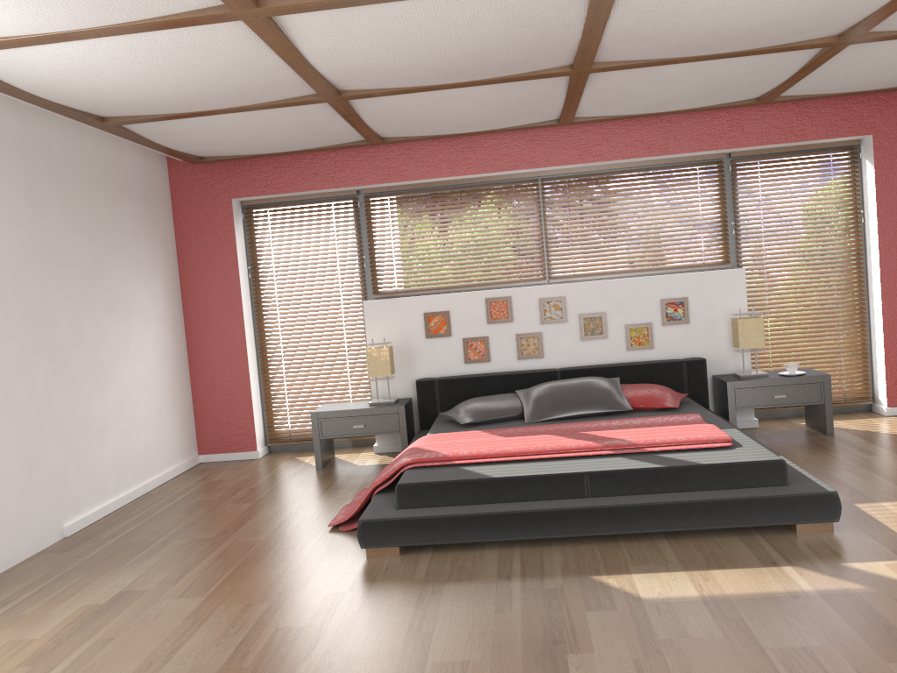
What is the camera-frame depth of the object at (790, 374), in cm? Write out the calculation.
Edge pixels: (778, 374), (805, 373)
True size across the line of sight ~ 19.0 cm
Apparent size = sqrt((805 - 778)**2 + (374 - 373)**2) = 27 px
Focal length ~ 780 px
Depth = focal length * true size / apparent size = 780 * 19.0 / 27 = 548.9 cm
